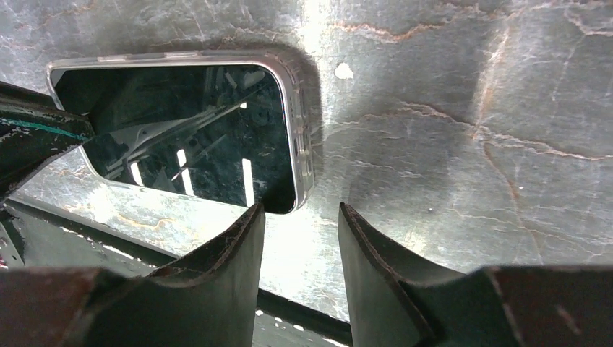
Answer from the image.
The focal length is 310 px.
To bring the tool in line with the phone at (188,136), nudge it left.
